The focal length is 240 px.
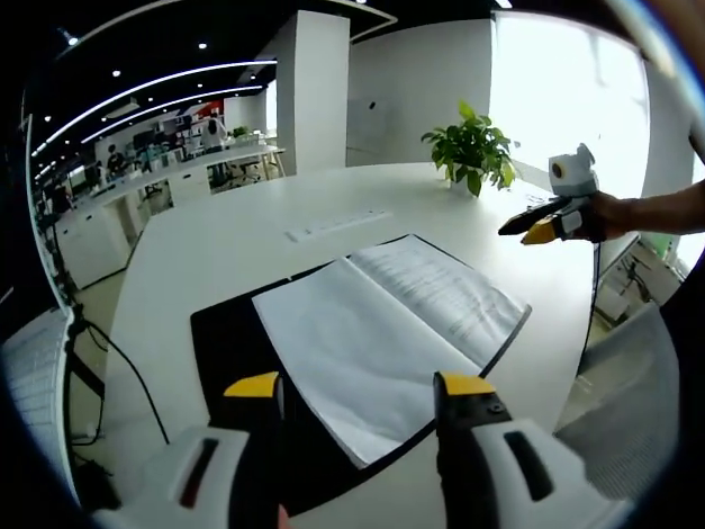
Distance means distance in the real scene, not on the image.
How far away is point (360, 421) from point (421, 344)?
0.406 ft

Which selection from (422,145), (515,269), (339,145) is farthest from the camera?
(339,145)

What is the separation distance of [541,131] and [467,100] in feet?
2.925

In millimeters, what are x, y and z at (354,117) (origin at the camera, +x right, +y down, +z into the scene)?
(22, -2275, 3178)

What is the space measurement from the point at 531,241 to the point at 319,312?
0.304 meters

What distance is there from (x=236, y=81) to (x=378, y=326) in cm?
779.5

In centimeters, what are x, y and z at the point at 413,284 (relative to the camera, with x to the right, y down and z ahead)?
(9.8, 3.2, 37.3)

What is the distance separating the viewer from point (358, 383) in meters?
0.240

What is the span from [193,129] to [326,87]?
10.010 feet

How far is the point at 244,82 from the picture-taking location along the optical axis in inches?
191.31

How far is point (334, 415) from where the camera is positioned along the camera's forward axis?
208 millimetres

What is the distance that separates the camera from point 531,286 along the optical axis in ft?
1.257

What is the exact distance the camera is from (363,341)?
28.9cm

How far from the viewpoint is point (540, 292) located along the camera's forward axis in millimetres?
367

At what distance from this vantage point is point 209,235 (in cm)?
53.7

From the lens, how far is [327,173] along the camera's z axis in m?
1.049

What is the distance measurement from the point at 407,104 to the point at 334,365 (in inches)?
125.28

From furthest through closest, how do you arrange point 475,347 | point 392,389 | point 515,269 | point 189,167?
point 189,167 > point 515,269 > point 475,347 > point 392,389

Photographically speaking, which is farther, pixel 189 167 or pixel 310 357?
pixel 189 167

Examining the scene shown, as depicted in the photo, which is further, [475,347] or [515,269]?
[515,269]

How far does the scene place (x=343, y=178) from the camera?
97.3cm

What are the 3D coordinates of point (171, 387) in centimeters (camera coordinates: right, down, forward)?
(-23.3, 15.6, 20.5)
